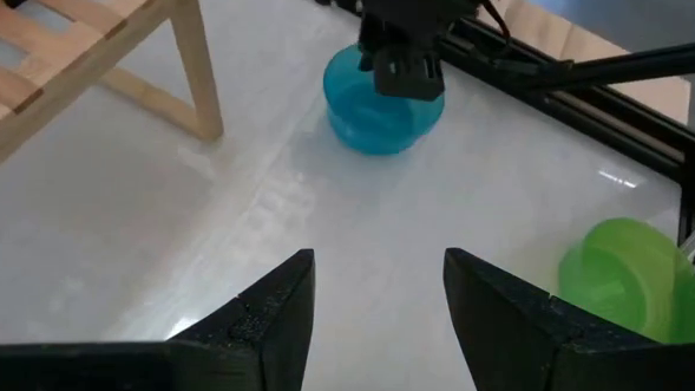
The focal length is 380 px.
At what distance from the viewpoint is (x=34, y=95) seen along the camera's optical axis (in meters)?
0.17

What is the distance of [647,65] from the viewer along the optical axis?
0.44 meters

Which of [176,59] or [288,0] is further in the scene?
[288,0]

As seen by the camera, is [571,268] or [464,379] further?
[571,268]

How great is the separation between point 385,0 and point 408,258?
23.9 cm

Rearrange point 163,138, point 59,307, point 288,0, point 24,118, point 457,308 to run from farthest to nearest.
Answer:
point 288,0 > point 163,138 > point 59,307 > point 24,118 > point 457,308

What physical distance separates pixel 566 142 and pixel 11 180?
2.039 feet

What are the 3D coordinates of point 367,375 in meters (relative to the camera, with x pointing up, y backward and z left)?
(-0.154, -0.325, -0.017)

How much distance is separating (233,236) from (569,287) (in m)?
0.35

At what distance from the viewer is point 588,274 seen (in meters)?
0.40

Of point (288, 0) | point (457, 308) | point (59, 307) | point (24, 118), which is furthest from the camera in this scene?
point (288, 0)

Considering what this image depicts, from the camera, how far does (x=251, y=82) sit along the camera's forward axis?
436 mm

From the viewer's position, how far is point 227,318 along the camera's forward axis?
66mm

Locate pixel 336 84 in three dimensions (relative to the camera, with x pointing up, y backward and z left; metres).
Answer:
(0.106, -0.367, 0.010)

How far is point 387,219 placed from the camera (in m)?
0.40

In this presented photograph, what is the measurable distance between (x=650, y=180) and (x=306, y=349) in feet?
1.97

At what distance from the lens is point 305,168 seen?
401 millimetres

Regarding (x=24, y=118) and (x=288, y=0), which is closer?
(x=24, y=118)

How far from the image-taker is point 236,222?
1.178ft

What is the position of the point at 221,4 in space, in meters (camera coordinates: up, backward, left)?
(0.241, -0.479, 0.159)

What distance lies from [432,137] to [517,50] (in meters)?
0.20

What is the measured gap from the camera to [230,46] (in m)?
0.45

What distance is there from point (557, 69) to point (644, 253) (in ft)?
0.80
